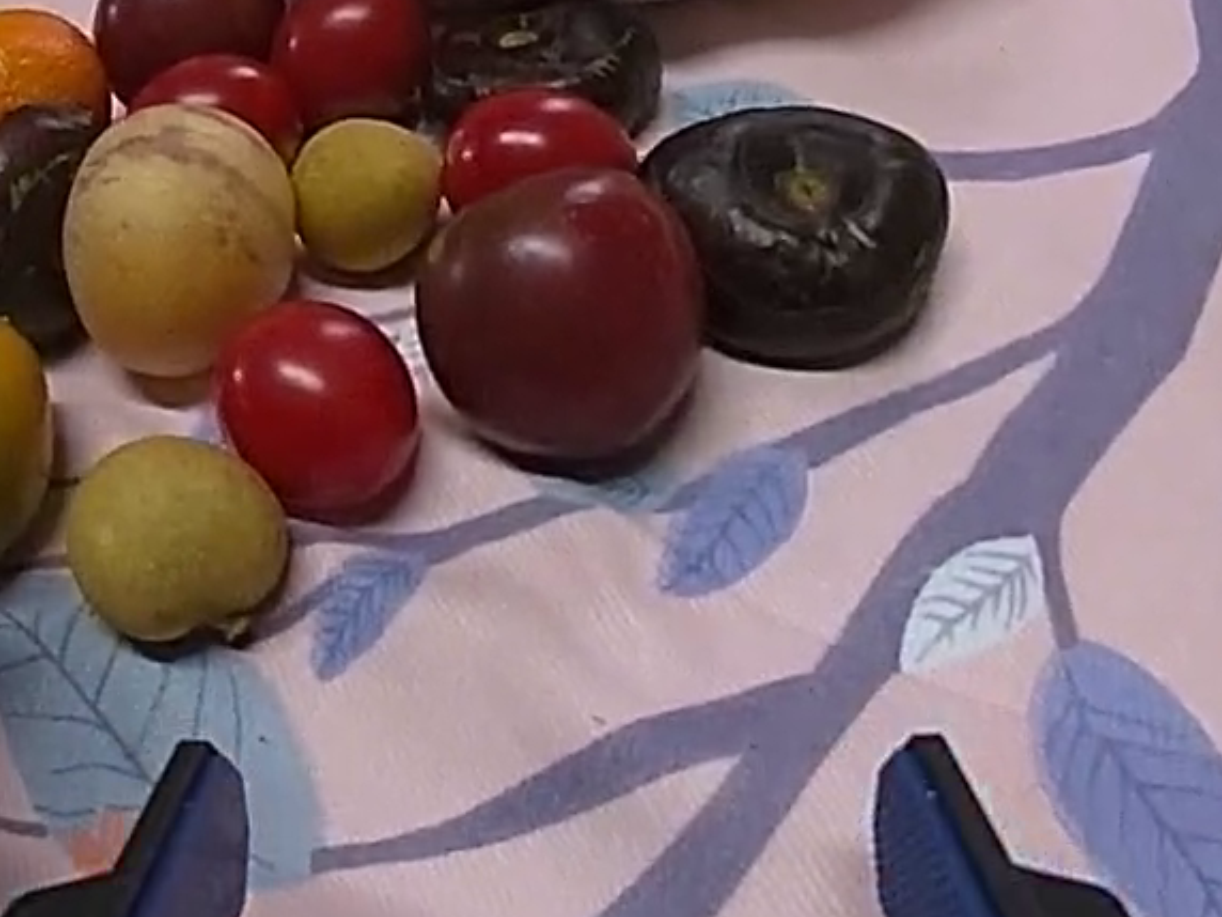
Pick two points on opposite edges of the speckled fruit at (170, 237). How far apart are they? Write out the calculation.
Actual span ≈ 3.9 cm
Edge pixels: (85, 326), (263, 142)
Span in pixels = √((263 − 85)² + (326 − 142)²) = 256 px
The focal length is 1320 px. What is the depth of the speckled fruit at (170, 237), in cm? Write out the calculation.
Distance = focal length × actual span / span in pixels = 1320 × 3.9 / 256 = 20.1 cm
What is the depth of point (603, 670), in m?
0.17
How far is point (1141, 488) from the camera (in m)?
0.18
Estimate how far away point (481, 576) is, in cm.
17.6
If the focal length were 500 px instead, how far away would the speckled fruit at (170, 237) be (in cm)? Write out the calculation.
Distance = focal length × actual span / span in pixels = 500 × 3.9 / 256 = 7.6 cm
